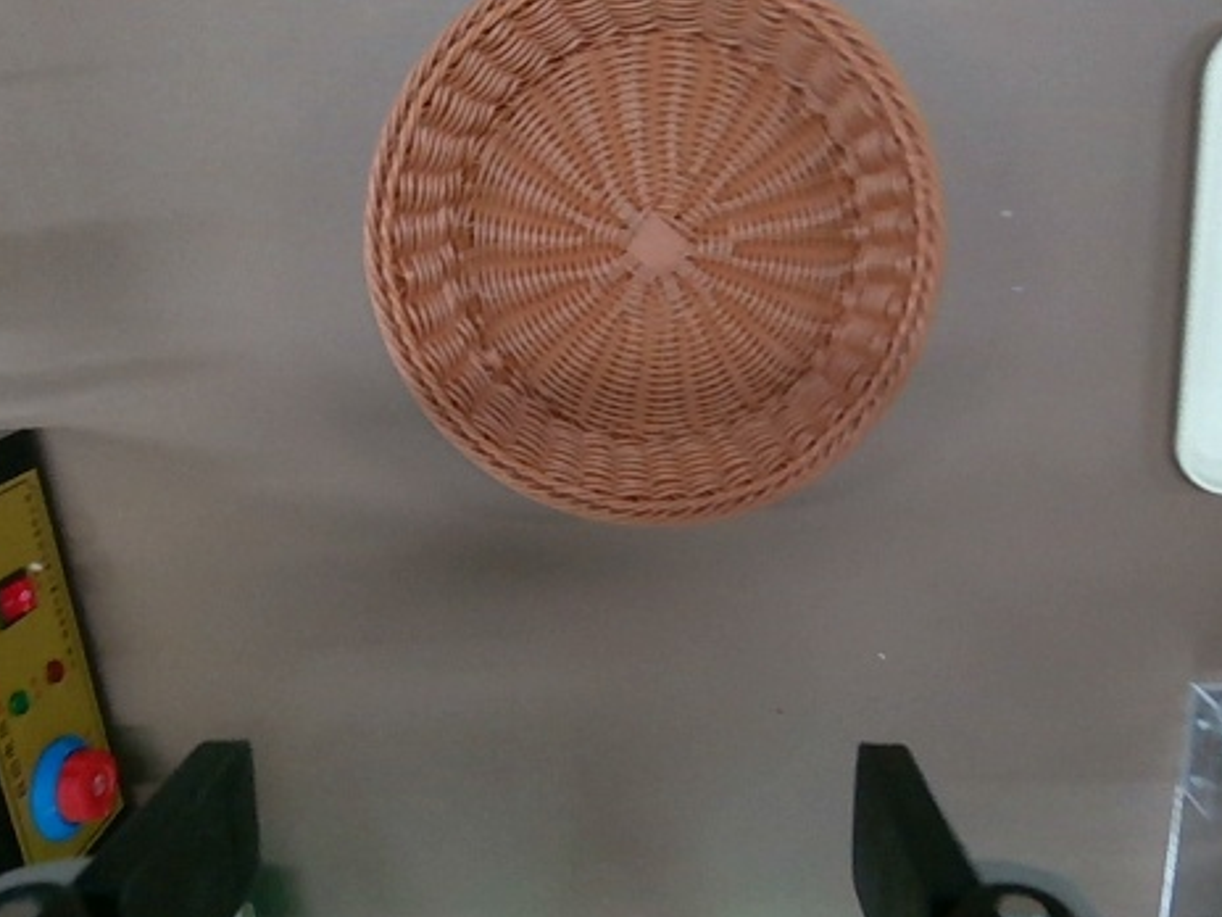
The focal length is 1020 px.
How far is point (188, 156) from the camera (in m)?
0.565
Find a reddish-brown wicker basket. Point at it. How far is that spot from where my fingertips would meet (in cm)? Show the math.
Where the fingertips would meet: pixel (563, 760), depth ≈ 16.3 cm
Reddish-brown wicker basket: pixel (659, 196), depth ≈ 55.5 cm
Forward = object depth - fingertip depth = 55.5 - 16.3 = 39.2 cm
Right of the fingertips ≈ 2.3 cm
Down from the fingertips ≈ -18.1 cm
Straight-line distance = sqrt(forward^2 + right^2 + down^2) = sqrt(39.2^2 + 2.3^2 + (-18.1)^2) = 43.2 cm
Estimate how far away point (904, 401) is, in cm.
59.5
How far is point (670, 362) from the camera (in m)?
0.577
